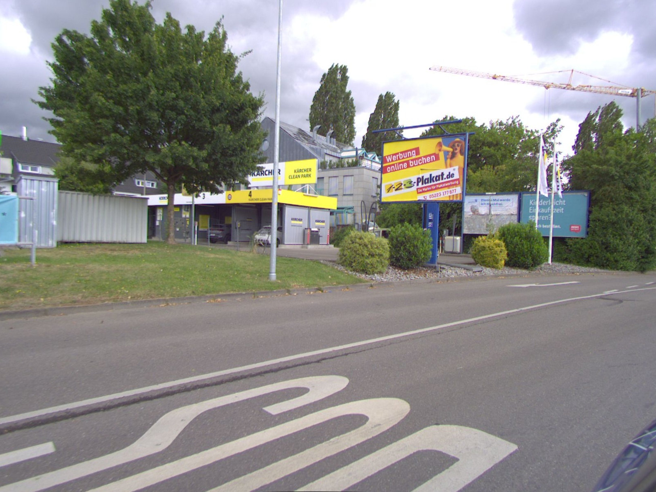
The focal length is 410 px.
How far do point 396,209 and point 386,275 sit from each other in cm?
1975

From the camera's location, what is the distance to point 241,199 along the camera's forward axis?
1055 inches

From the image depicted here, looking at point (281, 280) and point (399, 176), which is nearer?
point (281, 280)

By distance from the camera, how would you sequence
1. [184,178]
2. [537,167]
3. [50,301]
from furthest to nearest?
1. [537,167]
2. [184,178]
3. [50,301]

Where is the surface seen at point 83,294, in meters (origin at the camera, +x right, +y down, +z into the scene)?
(-4.50, 0.86, 7.35)

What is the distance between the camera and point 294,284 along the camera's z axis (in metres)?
10.4

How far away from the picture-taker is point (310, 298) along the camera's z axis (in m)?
9.47

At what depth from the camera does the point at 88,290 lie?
757 cm

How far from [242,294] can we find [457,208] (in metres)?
24.7

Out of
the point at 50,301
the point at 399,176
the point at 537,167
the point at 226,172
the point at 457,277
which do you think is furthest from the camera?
the point at 537,167

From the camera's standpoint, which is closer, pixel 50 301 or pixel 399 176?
pixel 50 301

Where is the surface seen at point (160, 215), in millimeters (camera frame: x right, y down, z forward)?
(-13960, -2480, 33447)

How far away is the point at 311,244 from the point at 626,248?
18.2m

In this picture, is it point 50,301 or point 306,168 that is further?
point 306,168

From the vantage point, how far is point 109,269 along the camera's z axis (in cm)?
896

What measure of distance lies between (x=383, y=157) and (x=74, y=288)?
13637 millimetres

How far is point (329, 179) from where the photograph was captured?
41.6m

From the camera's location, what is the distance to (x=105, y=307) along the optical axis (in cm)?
720

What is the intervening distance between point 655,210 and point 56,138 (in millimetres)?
29634

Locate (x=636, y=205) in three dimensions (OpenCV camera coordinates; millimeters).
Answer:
(17574, -2248, 23768)

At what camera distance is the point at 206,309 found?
7.68m

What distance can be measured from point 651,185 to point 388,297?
75.0 feet

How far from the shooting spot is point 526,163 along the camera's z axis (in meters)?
27.8
